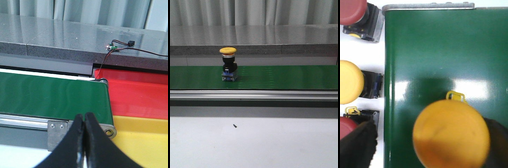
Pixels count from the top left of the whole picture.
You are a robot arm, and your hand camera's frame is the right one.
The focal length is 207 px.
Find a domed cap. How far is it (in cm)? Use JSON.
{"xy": [451, 139], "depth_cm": 10.7}
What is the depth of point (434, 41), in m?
0.18
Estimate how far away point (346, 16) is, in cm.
17.9
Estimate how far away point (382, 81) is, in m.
0.24
